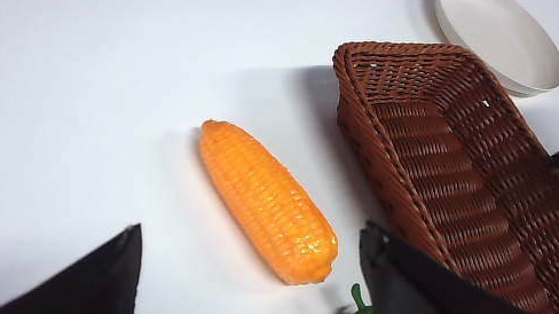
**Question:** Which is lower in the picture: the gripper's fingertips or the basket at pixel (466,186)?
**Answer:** the gripper's fingertips

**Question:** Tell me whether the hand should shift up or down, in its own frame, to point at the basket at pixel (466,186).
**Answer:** down

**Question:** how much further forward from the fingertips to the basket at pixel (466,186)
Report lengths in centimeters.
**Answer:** 31.9 centimeters

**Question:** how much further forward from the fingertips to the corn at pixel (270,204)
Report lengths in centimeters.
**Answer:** 19.2 centimeters

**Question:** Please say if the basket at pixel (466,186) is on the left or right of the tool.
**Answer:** right

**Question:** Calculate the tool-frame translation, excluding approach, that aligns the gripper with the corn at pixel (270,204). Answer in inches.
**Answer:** right 0.5 inches, down 3.6 inches

